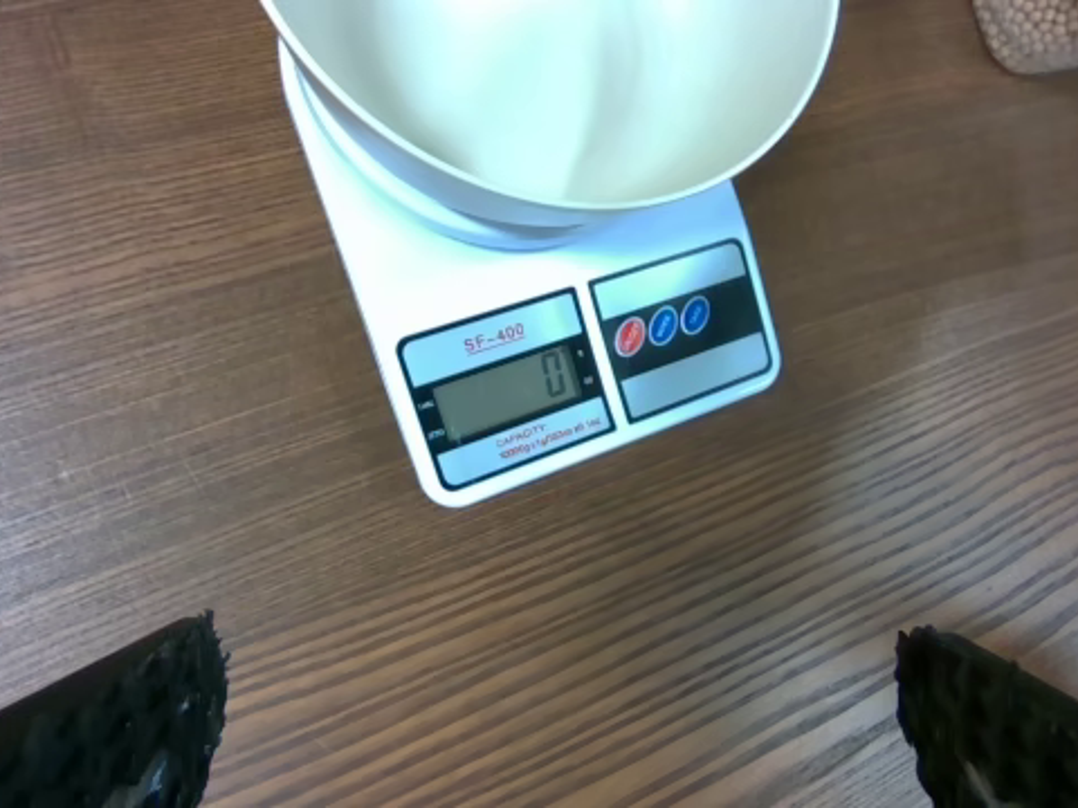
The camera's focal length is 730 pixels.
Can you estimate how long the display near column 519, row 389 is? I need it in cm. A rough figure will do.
5 cm
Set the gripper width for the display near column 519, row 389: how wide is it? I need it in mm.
19 mm
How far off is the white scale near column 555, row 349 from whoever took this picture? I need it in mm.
263 mm
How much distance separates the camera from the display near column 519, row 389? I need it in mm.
259 mm
